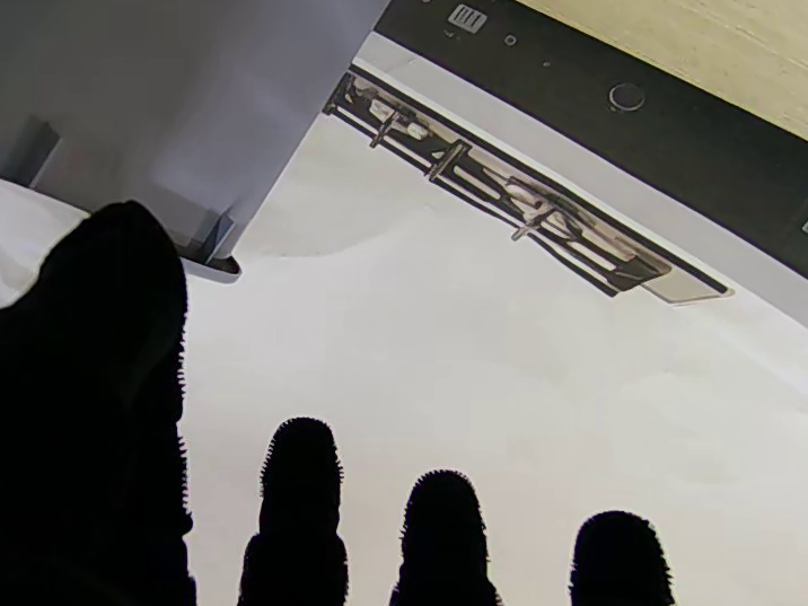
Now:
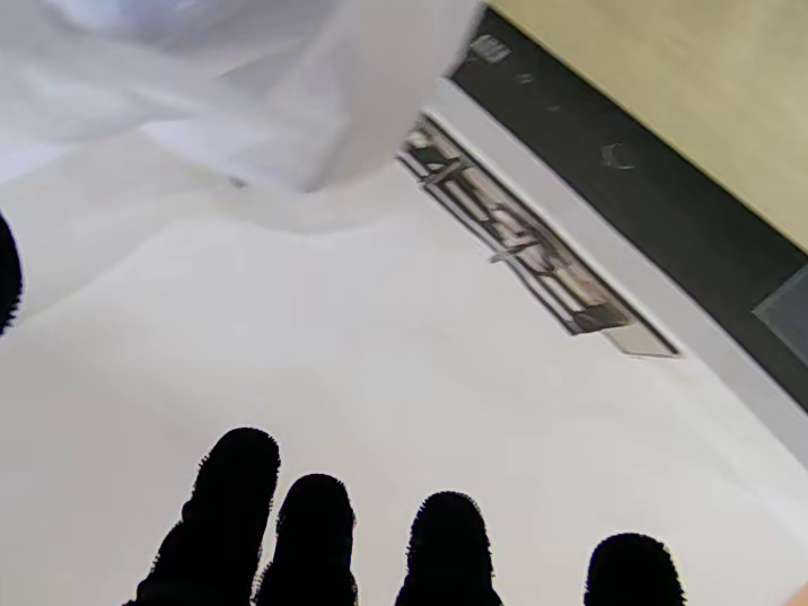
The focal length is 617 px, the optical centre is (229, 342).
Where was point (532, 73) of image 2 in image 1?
[514, 34]
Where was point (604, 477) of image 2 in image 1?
[673, 432]
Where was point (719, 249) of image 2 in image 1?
[752, 172]
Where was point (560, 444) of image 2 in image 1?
[621, 406]
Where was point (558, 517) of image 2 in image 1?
[633, 480]
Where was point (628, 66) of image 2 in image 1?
[607, 17]
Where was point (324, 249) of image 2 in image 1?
[346, 263]
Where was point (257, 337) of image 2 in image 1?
[301, 364]
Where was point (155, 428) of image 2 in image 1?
[225, 470]
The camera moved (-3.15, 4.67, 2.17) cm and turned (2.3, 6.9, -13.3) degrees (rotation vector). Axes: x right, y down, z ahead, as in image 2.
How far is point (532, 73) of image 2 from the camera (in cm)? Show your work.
In image 1: (514, 34)
Lens distortion: small
Corrected for the turn = (514, 34) rotated by (-2.3, -6.9, 13.3) degrees = (480, 139)
Shift in y = 139 - 73 = 66 px
Pixels from centre = 139 - 342 = -203 px
Depth = (focal length · move down - pixels from centre · move ahead) / shift = (617 · 4.67 - (-203) · 2.17) / 66 = (2881.39 - (-440.51)) / 66 = 3321.9 / 66 = 50.3 cm
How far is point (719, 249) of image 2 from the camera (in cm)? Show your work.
In image 1: (752, 172)
Lens distortion: small
Corrected for the turn = (752, 172) rotated by (-2.3, -6.9, 13.3) degrees = (653, 316)
Shift in y = 316 - 249 = 67 px
Pixels from centre = 316 - 342 = -26 px
Depth = (focal length · move down - pixels from centre · move ahead) / shift = (617 · 4.67 - (-26) · 2.17) / 67 = (2881.39 - (-56.42)) / 67 = 2937.81 / 67 = 43.8 cm
